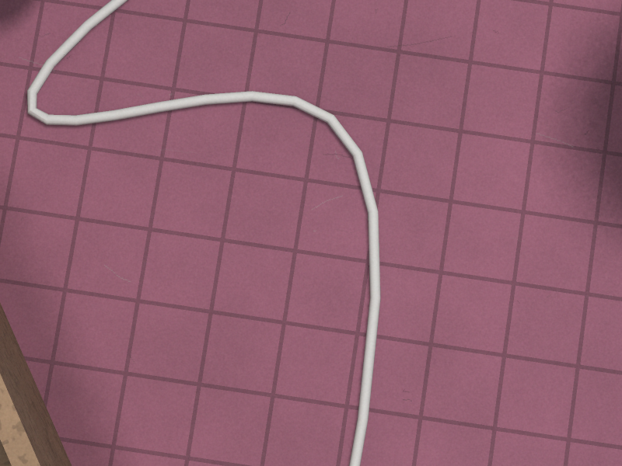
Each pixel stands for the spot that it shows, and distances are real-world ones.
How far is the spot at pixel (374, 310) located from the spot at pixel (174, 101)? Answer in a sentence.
I'd say 86 millimeters.
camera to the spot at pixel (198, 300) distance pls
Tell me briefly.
Close to 624 millimeters.
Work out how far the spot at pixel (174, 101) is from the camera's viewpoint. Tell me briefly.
About 633 millimeters.
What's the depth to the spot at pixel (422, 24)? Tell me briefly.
641 millimeters.
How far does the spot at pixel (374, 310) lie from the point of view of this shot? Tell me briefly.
621 millimeters.
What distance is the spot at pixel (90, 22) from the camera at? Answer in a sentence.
I'd say 637 millimeters.
